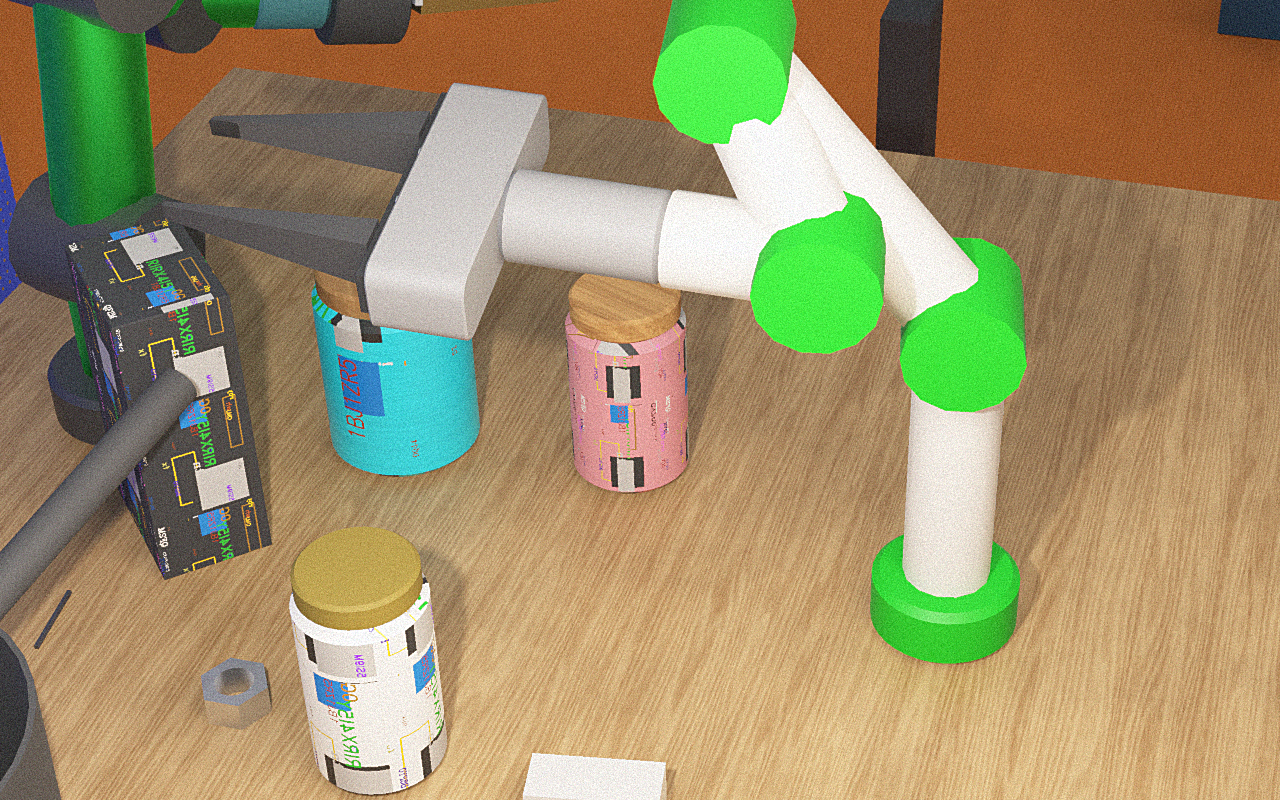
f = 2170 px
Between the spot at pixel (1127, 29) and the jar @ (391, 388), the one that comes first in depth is the jar @ (391, 388).
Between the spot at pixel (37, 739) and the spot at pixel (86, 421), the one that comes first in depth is the spot at pixel (37, 739).
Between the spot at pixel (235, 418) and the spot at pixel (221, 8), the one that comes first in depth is the spot at pixel (235, 418).
